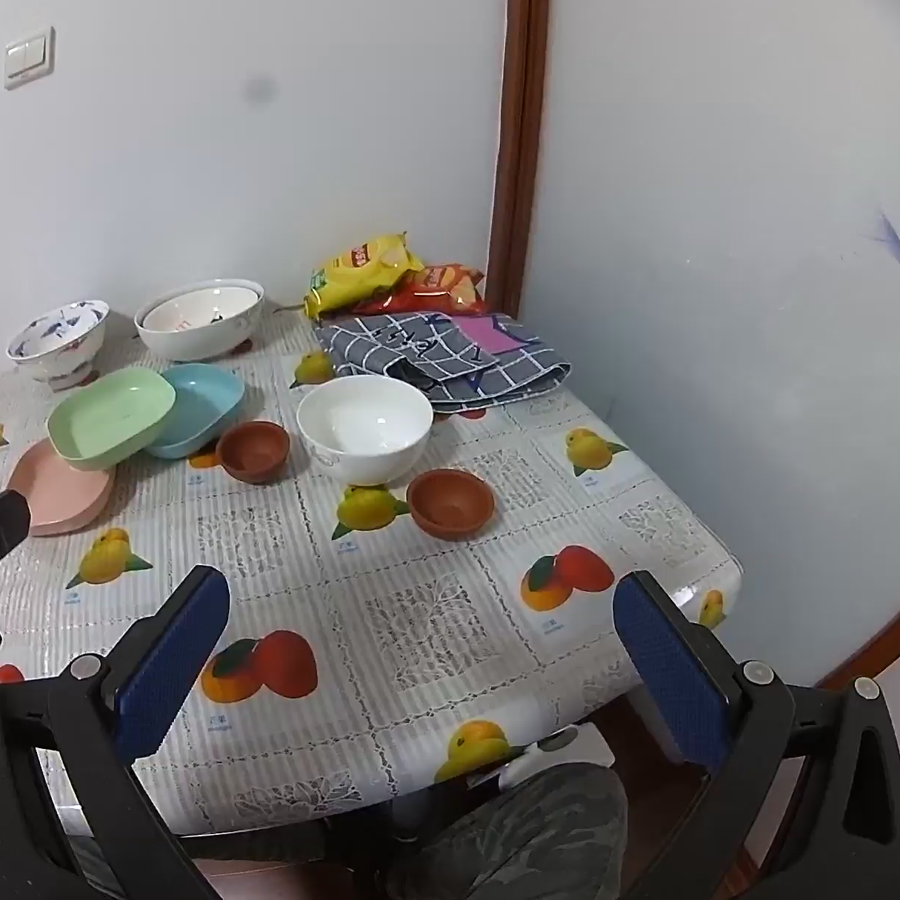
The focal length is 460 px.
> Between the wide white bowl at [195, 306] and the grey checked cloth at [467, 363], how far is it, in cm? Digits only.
43.7
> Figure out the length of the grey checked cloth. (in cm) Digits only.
28.2
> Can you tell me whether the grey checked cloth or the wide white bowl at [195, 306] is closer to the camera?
grey checked cloth
